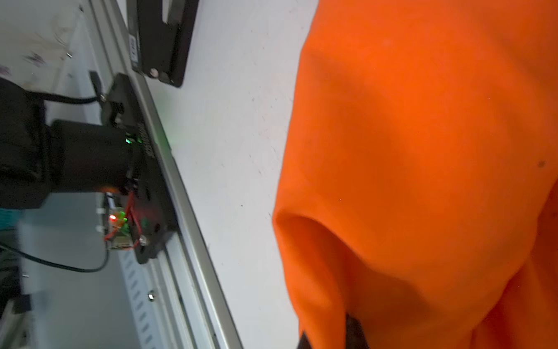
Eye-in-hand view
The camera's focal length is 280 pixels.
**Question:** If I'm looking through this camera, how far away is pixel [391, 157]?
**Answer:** 2.7 inches

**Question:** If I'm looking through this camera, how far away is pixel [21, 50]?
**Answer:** 20.0 inches

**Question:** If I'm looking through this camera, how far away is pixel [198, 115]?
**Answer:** 9.8 inches

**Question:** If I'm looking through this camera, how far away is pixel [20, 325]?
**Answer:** 23.2 inches

